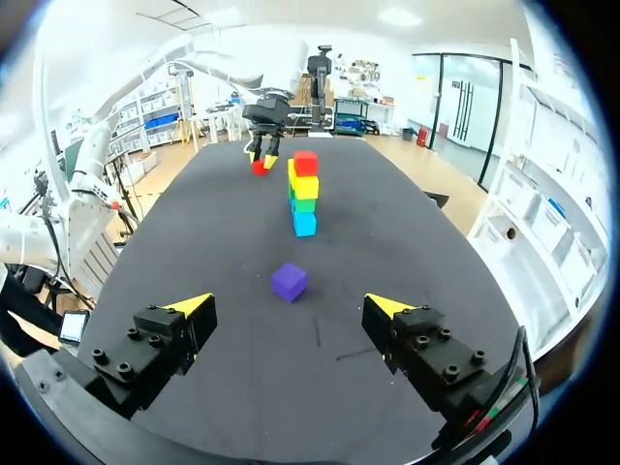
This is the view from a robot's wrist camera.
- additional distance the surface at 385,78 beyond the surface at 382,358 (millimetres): 3389
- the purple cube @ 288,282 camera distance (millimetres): 226
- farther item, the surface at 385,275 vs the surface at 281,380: surface at 385,275
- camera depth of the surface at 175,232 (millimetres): 329
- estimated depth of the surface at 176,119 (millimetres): 3407
